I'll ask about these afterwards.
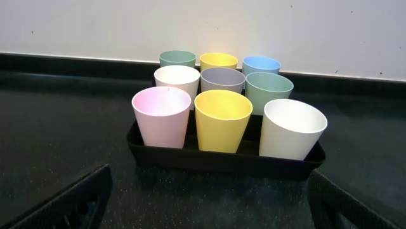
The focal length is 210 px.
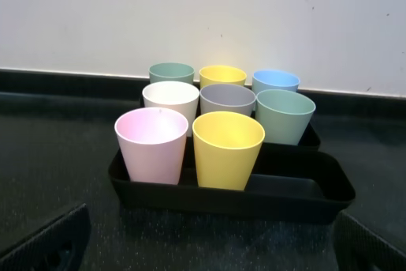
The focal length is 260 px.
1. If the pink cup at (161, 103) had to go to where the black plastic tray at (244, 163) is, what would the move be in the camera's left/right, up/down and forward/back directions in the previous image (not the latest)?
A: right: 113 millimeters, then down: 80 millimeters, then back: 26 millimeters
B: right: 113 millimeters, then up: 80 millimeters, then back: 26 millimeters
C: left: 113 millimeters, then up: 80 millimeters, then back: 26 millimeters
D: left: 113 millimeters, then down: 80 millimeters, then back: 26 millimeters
A: right: 113 millimeters, then down: 80 millimeters, then back: 26 millimeters
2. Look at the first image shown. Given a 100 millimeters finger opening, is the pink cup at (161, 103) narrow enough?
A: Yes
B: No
A: Yes
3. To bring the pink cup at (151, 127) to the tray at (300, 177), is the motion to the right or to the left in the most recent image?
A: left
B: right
B: right
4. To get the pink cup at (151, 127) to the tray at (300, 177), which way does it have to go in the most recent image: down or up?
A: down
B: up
A: down
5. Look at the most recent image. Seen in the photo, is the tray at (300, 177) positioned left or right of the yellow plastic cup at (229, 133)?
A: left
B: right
B: right
